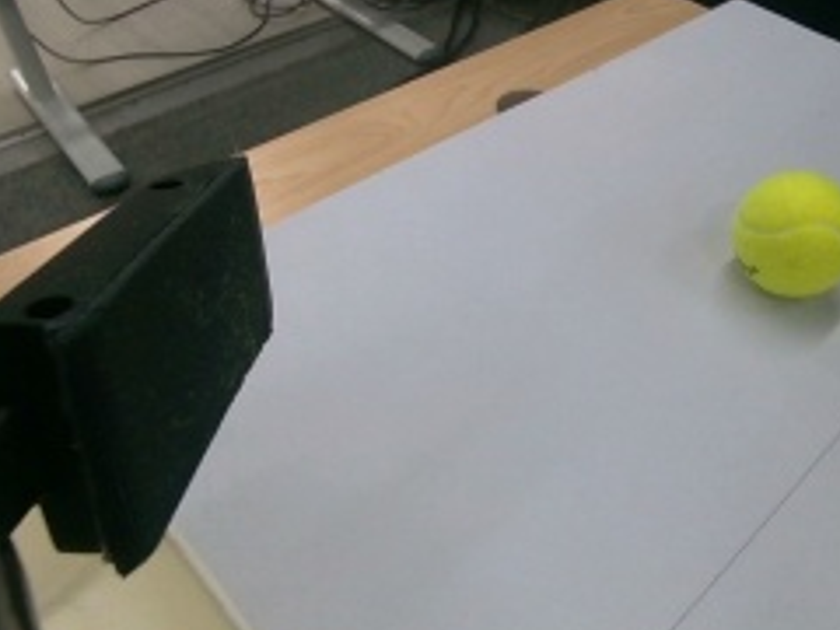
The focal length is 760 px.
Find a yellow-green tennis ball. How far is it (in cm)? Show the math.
Pixel: (799, 225)
Endpoints: (798, 173), (798, 295)
Apparent span = 295 - 173 = 122 px
True span ≈ 6.3 cm
Distance = focal length * true span / apparent span = 760 * 6.3 / 122 = 39.2 cm
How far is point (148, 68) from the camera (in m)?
1.837
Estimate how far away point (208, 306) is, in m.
0.083
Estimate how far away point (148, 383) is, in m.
0.072
